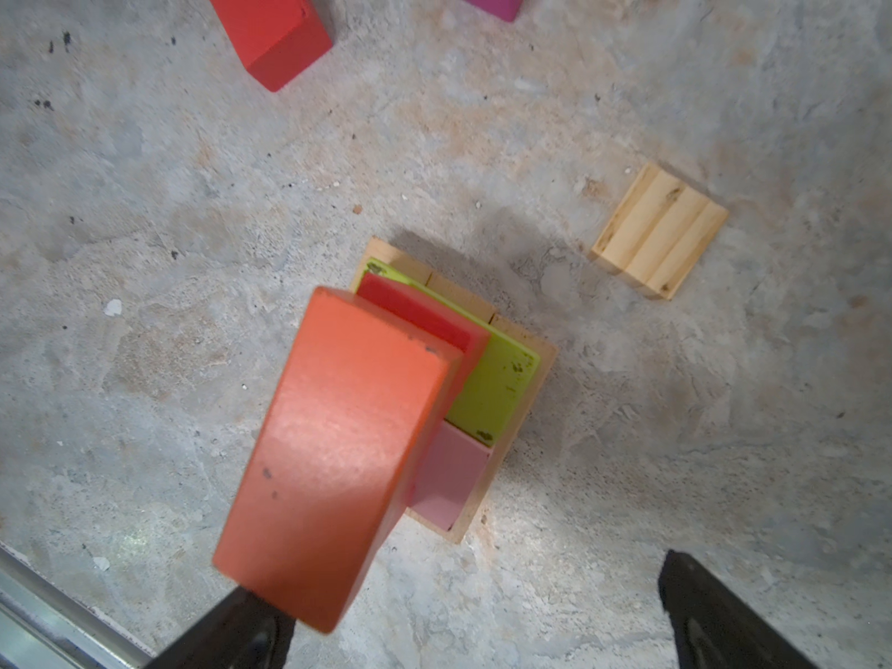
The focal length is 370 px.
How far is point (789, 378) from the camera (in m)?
0.129
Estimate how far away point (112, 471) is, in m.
0.170
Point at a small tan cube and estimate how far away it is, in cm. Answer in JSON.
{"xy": [666, 221], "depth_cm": 11.7}
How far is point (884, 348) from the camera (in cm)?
12.4
